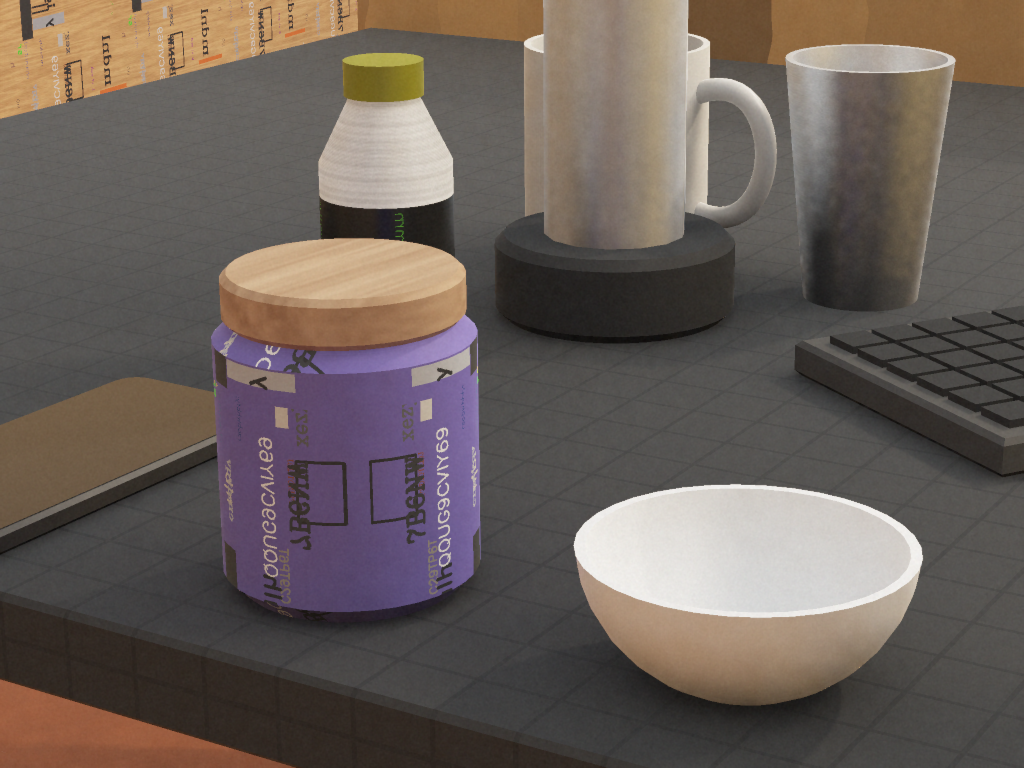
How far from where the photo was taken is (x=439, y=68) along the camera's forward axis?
4.940 feet

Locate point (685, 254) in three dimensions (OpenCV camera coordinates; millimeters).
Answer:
(70, -53, 895)

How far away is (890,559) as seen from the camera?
0.607 metres

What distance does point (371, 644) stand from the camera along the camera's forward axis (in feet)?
2.053

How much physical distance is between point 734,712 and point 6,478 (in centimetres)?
27.7

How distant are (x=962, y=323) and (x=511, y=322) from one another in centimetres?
18.6

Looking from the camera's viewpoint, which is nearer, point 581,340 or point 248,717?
point 248,717

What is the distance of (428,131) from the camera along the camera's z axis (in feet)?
2.677

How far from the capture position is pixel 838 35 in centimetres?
147.9

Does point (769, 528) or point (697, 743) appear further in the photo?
point (769, 528)

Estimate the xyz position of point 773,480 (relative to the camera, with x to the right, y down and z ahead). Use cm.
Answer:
(8.9, 3.3, 74.7)

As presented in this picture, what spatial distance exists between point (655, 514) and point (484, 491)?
12.0 cm

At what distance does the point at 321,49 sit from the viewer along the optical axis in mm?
1583

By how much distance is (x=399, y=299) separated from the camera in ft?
2.010

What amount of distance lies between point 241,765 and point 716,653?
4.495 ft

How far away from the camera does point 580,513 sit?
720 millimetres

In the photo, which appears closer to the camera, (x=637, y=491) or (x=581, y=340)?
(x=637, y=491)
